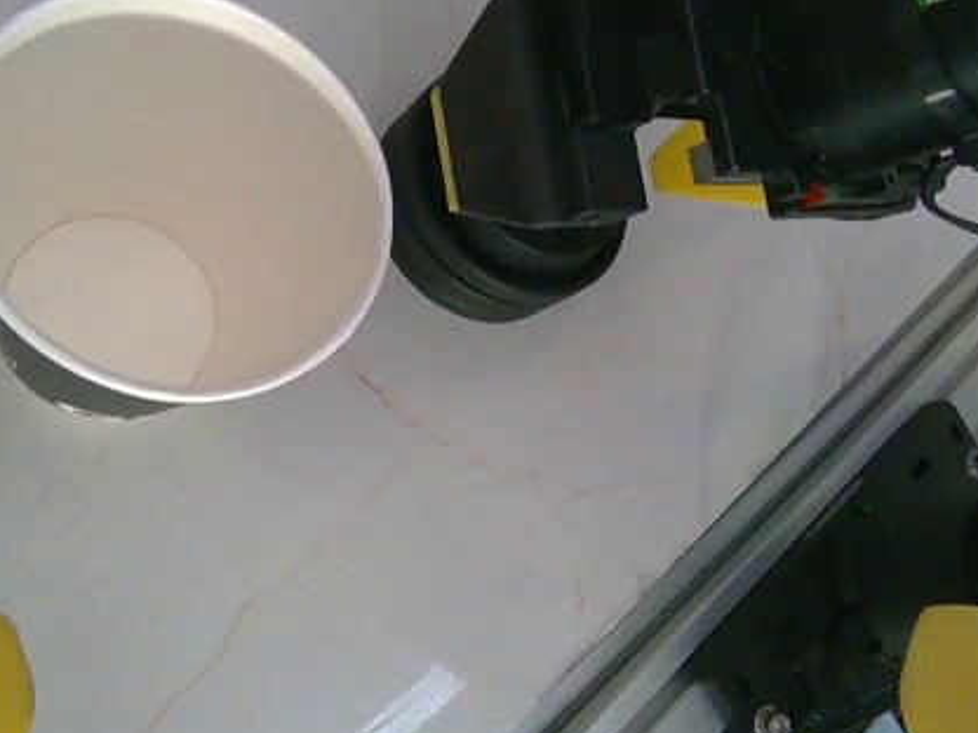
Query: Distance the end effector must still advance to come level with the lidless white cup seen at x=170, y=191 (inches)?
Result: 7.1 inches
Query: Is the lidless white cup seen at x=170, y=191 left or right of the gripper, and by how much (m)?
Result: Left 0.082 metres
